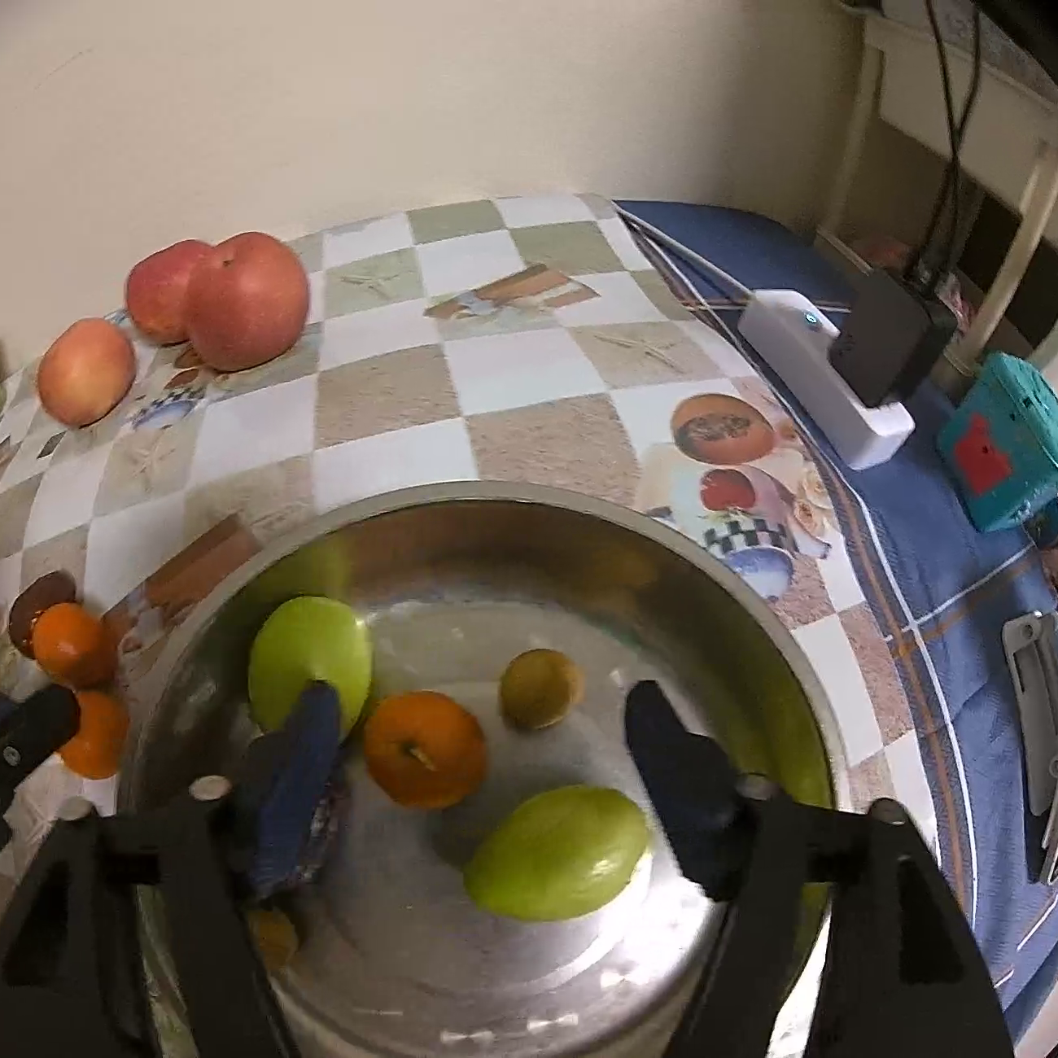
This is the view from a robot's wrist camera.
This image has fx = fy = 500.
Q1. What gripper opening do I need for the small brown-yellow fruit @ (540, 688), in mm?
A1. 27 mm.

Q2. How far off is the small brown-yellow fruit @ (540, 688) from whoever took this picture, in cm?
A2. 14.8 cm.

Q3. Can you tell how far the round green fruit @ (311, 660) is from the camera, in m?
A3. 0.141 m.

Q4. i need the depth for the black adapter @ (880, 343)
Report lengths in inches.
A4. 6.4 in.

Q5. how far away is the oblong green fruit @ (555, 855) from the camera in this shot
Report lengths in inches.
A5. 4.4 in.

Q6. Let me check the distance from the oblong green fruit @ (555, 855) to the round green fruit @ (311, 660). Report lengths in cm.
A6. 8.9 cm.

